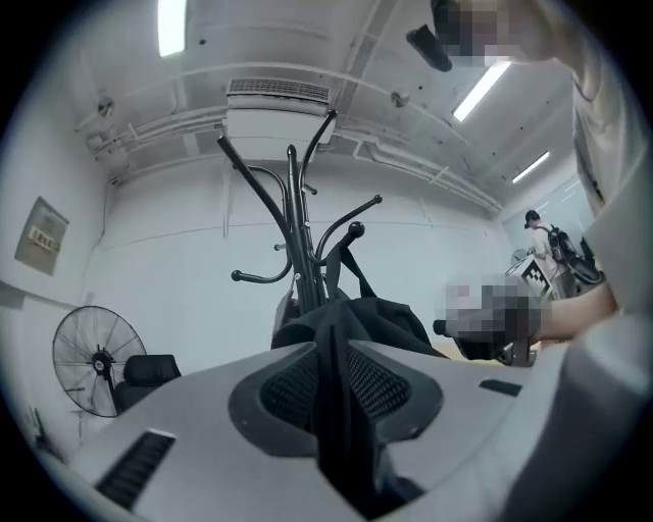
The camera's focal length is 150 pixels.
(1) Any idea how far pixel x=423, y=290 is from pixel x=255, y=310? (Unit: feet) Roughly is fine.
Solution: 6
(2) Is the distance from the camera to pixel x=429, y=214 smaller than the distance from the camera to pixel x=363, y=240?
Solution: No.
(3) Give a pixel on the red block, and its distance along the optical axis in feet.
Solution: Not in the image.
